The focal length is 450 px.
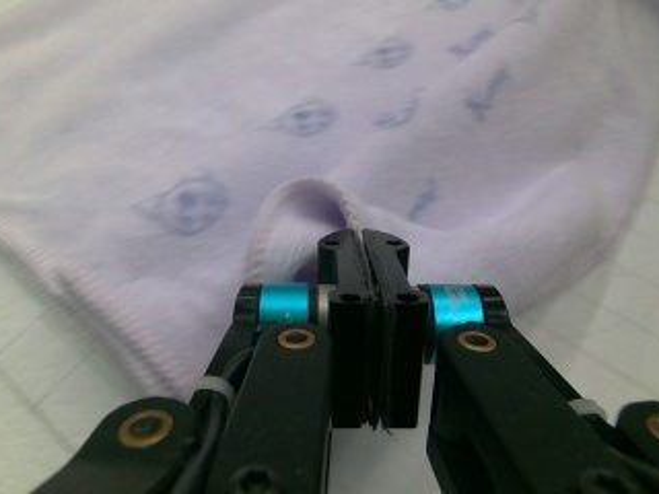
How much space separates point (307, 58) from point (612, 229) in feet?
0.51

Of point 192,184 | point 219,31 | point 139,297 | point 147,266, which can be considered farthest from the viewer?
point 219,31

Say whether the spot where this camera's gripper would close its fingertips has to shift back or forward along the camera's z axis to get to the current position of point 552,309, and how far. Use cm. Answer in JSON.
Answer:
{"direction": "forward", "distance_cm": 4.1}

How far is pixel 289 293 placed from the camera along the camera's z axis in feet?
0.28

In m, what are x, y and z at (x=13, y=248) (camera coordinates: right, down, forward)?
(-0.118, 0.000, 0.162)

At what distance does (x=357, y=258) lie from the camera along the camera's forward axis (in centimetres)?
9.5

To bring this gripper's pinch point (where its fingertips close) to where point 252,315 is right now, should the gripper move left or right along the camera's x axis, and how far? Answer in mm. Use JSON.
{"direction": "left", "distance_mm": 21}

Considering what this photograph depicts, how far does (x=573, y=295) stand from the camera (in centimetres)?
15.9

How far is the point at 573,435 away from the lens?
5.3 cm

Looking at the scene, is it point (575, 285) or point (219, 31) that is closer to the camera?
point (575, 285)

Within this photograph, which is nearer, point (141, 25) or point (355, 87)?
point (355, 87)

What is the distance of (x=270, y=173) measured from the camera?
7.20 inches

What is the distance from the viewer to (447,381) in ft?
0.23

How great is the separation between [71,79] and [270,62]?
0.10m

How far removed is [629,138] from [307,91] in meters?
0.14

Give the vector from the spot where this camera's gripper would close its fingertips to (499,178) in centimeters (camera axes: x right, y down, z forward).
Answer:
(5.8, -3.4, 5.7)

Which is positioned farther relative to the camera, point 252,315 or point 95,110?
point 95,110

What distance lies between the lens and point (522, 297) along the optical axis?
0.14m

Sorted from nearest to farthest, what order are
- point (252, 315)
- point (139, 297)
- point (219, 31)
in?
point (252, 315)
point (139, 297)
point (219, 31)

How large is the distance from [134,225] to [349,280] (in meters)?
0.12

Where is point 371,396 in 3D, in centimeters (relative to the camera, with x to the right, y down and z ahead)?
(0.8, 2.8, 8.3)

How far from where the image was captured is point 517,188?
0.553 feet

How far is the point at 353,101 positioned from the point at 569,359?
13.7 cm

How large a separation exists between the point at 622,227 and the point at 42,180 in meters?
0.23

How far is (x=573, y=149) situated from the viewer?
184mm

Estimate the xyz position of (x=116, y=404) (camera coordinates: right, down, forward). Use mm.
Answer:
(-65, 48, 134)

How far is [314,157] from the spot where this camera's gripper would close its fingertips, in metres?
0.09
